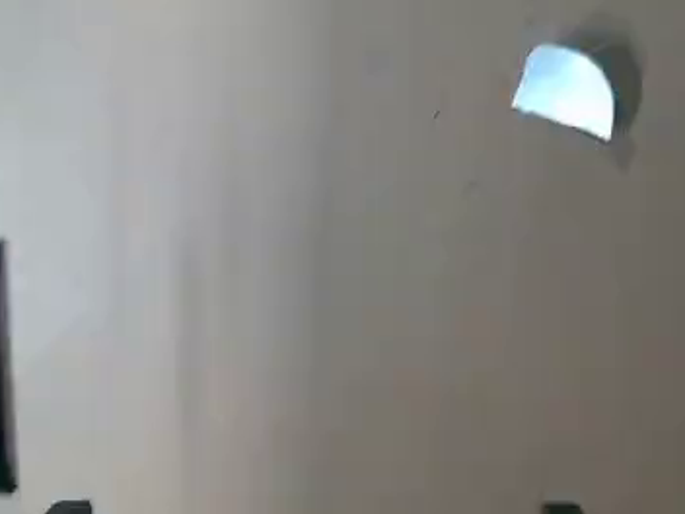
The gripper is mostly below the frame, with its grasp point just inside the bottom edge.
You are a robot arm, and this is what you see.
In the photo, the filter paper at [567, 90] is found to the right of the gripper.
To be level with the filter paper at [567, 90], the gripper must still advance 14.3 in.
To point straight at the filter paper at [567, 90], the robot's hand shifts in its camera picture up.
